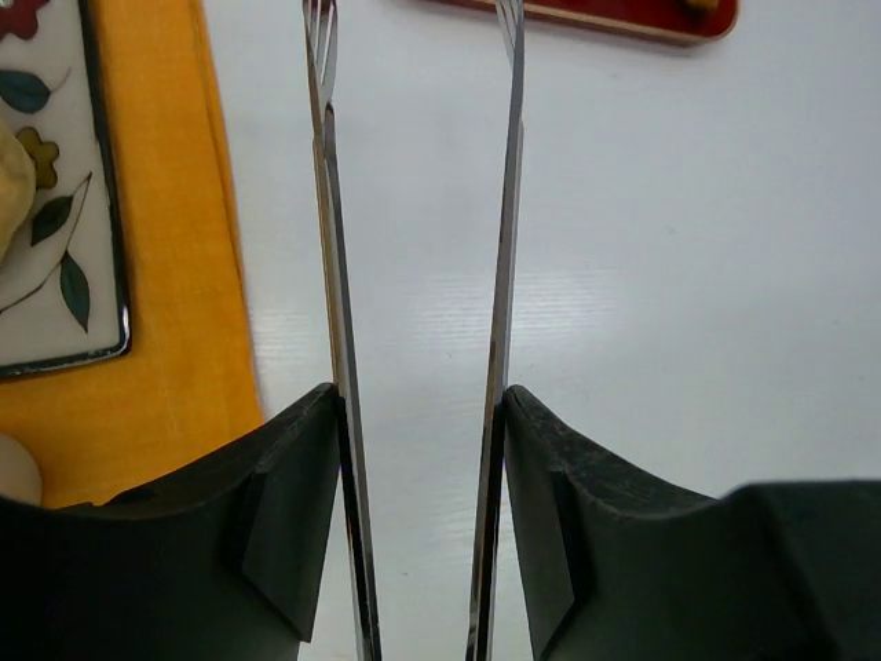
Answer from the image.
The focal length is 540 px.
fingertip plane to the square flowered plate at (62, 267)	4 in
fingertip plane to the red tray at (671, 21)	12 in
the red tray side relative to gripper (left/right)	Right
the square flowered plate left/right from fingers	Left by 7 in
